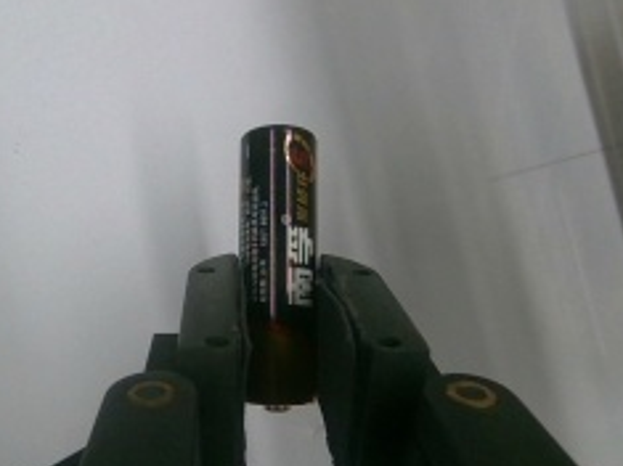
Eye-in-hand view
Question: Before I do anything, I need to know how wide the battery located at (277, 255) is.
Answer: 1.3 cm

Question: What size is the battery located at (277, 255) along its longest edge?
Answer: 4.9 cm

Question: depth of the battery located at (277, 255)
Answer: 10.0 cm

